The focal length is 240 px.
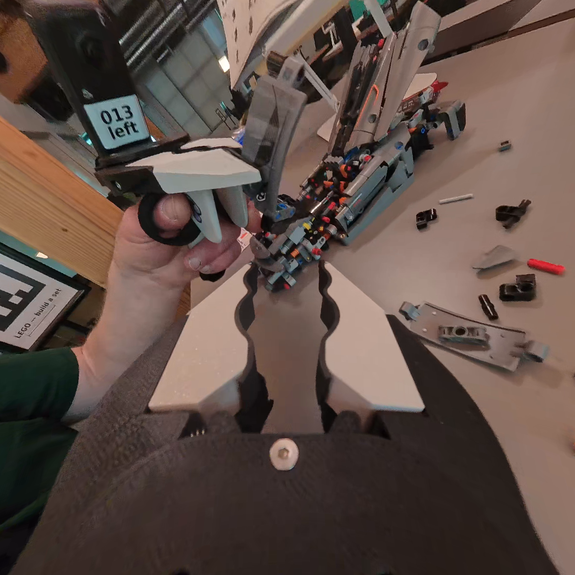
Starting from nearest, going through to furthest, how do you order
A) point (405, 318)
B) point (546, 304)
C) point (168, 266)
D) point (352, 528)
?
point (352, 528)
point (546, 304)
point (405, 318)
point (168, 266)

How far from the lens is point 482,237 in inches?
6.93

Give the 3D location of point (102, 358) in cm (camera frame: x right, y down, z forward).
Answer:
(-23.5, 8.9, 30.6)

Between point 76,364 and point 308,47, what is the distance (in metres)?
5.327

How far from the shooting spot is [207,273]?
0.235m

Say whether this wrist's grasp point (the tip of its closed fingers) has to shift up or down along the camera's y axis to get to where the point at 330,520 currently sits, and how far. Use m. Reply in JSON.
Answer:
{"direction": "down", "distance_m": 0.055}

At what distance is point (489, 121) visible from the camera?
0.243 metres

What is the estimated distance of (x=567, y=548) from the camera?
87 millimetres

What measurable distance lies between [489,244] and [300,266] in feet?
0.574

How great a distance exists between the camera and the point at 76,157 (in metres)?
4.012

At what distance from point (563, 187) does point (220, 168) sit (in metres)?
0.223

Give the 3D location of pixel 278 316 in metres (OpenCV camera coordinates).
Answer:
(-0.010, 0.032, 0.262)

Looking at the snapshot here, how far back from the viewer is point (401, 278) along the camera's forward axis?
19.7cm

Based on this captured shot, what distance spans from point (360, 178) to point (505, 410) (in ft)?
0.691

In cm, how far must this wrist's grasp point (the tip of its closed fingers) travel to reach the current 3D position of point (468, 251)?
13.4

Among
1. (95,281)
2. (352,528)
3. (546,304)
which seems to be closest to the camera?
(352,528)

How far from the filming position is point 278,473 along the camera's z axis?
47mm

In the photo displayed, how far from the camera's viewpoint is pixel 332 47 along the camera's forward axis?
95.73 inches

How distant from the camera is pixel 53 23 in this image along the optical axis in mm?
140

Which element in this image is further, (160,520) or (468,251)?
(468,251)

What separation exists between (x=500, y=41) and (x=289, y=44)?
11.66 inches

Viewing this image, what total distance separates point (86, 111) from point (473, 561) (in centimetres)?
27.5

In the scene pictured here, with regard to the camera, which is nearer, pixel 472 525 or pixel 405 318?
pixel 472 525

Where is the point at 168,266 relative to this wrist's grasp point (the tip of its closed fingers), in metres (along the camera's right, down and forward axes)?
(-0.117, -0.005, 0.084)

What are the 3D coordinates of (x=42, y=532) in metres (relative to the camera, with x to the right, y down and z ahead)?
(-0.044, 0.044, 0.043)

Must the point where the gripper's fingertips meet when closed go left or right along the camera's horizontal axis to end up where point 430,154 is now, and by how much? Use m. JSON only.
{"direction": "right", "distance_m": 0.159}

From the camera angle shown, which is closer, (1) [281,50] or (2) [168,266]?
(2) [168,266]
